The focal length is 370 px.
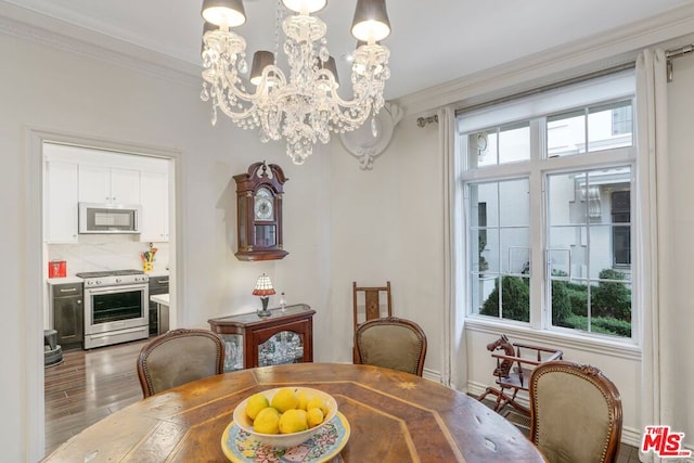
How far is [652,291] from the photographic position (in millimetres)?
2443

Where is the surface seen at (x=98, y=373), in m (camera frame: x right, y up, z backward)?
(-2.76, -1.58, -4.13)

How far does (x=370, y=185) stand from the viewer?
400cm

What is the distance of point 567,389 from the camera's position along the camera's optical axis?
158 centimetres

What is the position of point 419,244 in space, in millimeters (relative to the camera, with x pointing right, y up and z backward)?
(731, -132, -3773)

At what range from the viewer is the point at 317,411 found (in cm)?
128

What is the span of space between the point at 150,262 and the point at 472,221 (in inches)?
202

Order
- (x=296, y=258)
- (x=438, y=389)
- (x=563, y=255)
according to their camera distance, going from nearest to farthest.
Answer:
(x=438, y=389) < (x=563, y=255) < (x=296, y=258)

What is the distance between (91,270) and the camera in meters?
5.59

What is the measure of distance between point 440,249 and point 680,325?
175 centimetres

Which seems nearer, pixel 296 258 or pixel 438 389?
pixel 438 389

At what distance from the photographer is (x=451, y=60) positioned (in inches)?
119

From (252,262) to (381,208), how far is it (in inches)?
56.9

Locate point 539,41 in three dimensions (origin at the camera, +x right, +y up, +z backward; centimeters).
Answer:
(140, 138, -271)

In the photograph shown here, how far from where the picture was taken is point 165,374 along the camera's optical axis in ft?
6.72

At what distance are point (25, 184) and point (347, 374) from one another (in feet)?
7.55

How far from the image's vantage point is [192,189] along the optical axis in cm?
308

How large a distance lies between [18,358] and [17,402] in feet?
0.88

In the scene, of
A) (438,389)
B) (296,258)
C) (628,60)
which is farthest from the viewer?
(296,258)

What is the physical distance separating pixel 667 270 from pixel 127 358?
17.9 ft

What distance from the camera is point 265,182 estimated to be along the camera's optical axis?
3359 mm

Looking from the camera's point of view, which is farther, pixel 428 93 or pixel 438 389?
pixel 428 93

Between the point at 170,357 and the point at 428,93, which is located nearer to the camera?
the point at 170,357
